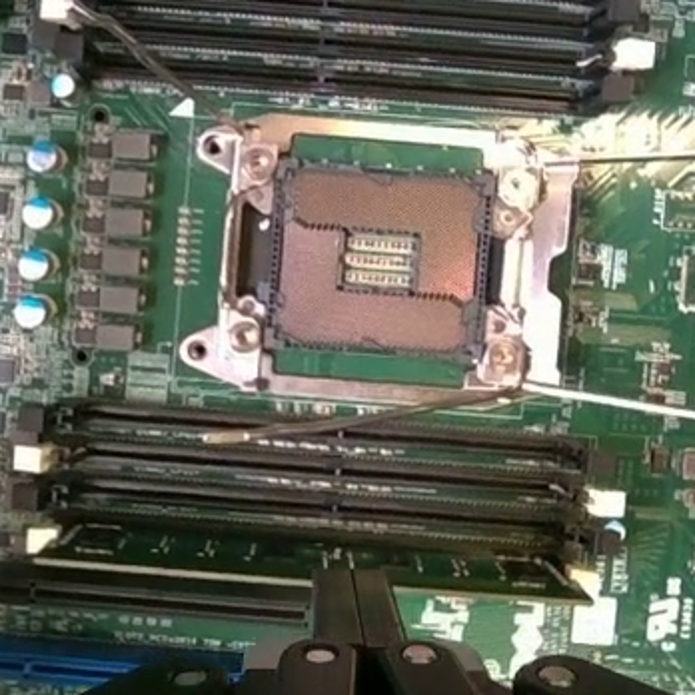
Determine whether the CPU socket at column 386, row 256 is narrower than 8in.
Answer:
Yes
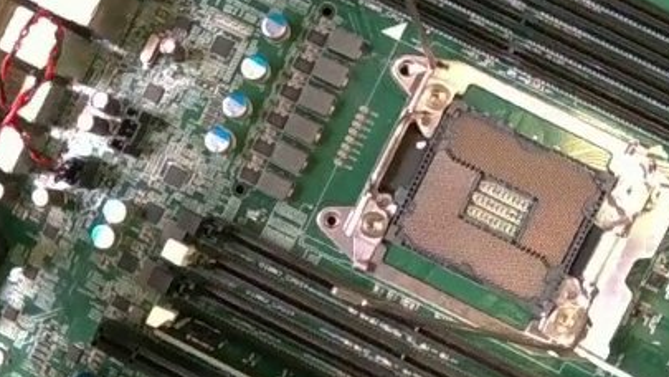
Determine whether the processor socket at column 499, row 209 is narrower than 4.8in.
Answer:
Yes
